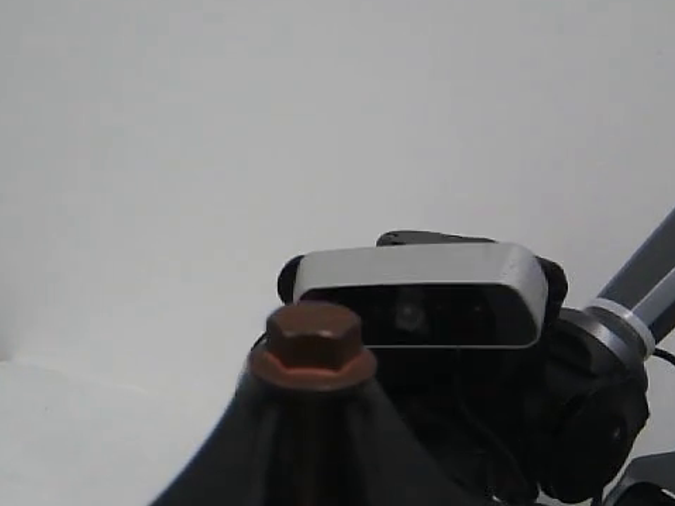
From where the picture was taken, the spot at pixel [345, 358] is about 10.8 centimetres away.
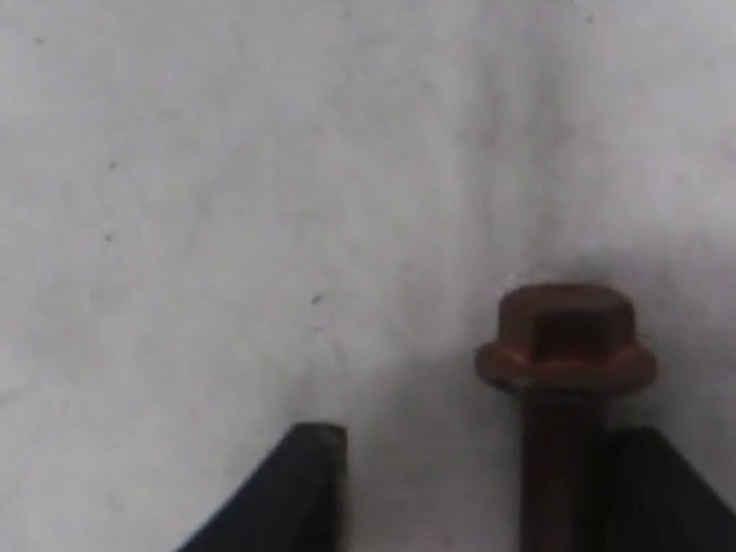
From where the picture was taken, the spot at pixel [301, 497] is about 9.7 centimetres away.
